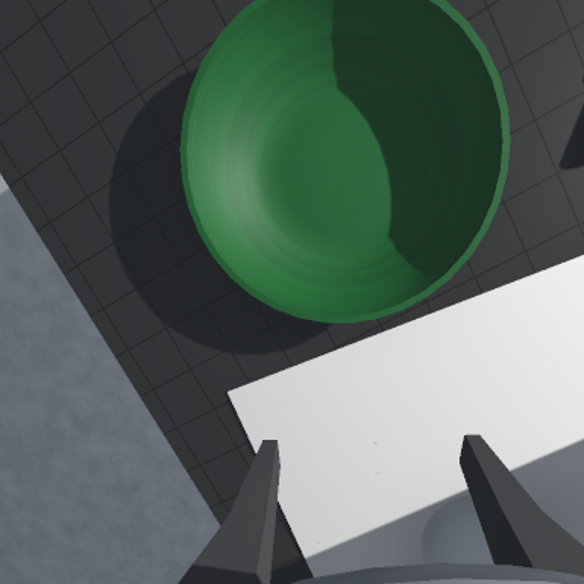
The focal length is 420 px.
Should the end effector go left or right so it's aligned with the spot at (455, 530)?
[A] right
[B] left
[A]
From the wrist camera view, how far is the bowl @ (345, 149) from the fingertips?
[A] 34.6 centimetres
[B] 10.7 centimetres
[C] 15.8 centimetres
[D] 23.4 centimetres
[C]
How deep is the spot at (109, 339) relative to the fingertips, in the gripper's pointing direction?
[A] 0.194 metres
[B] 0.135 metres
[B]
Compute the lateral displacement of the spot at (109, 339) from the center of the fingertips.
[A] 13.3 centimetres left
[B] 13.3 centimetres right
[A]
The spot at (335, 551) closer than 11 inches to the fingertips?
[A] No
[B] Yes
[B]
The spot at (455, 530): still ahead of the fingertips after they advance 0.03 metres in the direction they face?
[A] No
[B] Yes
[B]
